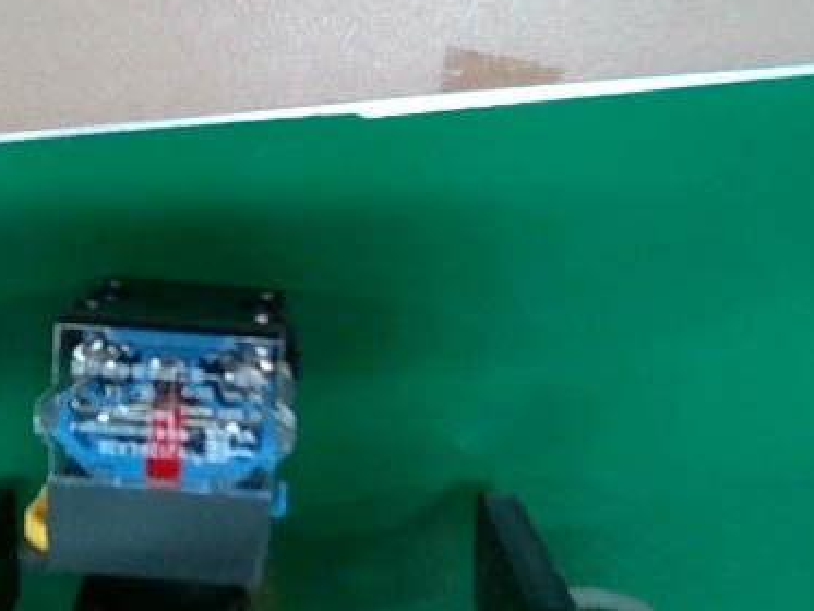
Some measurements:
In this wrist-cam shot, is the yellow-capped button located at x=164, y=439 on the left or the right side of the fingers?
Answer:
Left.
